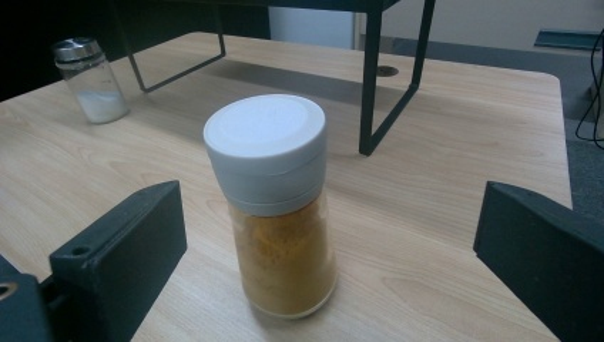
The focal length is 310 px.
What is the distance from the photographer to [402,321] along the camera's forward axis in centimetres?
24.3

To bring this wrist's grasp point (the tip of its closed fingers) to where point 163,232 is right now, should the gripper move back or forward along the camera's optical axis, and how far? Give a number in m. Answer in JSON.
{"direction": "back", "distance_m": 0.032}

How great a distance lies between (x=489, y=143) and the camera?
41.3cm

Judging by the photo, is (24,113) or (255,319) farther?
(24,113)

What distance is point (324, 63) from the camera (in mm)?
684

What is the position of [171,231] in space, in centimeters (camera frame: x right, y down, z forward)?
(-3.6, 1.6, 8.5)

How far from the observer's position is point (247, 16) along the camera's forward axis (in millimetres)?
1659

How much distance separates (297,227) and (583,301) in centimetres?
14.0

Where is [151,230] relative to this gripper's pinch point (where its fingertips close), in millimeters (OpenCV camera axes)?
(-45, 6, -37)

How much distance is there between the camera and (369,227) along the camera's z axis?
31.9 centimetres

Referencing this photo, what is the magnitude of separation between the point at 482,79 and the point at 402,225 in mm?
407

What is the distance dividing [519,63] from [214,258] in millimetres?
1833

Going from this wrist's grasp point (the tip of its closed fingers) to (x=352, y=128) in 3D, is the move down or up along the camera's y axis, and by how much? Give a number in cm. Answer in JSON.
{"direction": "up", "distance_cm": 7.3}

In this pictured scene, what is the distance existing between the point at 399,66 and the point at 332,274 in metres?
0.527

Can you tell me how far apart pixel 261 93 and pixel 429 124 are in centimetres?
30.9

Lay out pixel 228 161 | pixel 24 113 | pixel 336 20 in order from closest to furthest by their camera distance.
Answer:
1. pixel 228 161
2. pixel 24 113
3. pixel 336 20

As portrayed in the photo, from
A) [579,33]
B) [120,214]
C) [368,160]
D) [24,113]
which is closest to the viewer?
[120,214]

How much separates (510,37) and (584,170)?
0.668 m

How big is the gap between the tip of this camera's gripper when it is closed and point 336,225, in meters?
0.219

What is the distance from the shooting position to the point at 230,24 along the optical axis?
1.575 m

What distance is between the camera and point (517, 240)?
0.079 meters

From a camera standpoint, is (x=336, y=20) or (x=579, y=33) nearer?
(x=579, y=33)

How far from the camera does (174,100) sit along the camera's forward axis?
0.595 metres

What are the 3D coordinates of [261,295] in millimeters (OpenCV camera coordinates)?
(-30, 94, 235)

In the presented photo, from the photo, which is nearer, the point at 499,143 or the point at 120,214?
the point at 120,214

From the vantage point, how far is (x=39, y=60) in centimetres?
91.8

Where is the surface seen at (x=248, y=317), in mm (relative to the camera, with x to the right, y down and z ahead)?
(-43, 121, 257)
